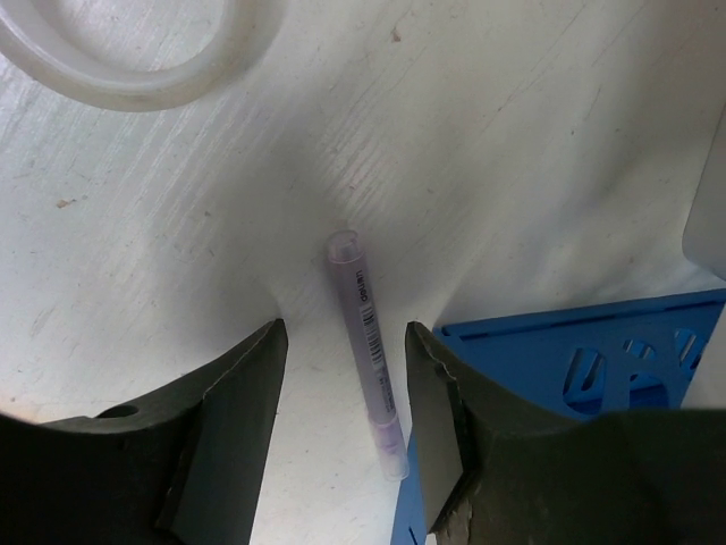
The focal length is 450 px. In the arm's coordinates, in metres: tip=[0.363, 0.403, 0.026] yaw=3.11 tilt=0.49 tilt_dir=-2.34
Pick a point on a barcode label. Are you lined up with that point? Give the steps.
Barcode label: at (371, 332)
Where the gripper would land: (341, 322)
Error right in the picture ≈ 0.010 m
Error up in the picture ≈ -0.004 m
Picture right, in the arm's axes = (cos(yaw), sin(yaw)) = (cos(3.11), sin(3.11)) = (-1.000, 0.032)
Picture up, in the arm's axes = (-sin(yaw), cos(yaw)) = (-0.032, -1.000)
Move = error right * picture right + error up * picture up = 0.010 * (-1.000, 0.032) + (-0.004) * (-0.032, -1.000) = (-0.010, 0.004) m
New position = tip + move = (0.363, 0.403) + (-0.010, 0.004) = (0.353, 0.407) m
Distance to move = sqrt((-0.010)^2 + 0.004^2) = 0.011 m
Lined up (within 0.02 m)? 0.011 < 0.02, so yes
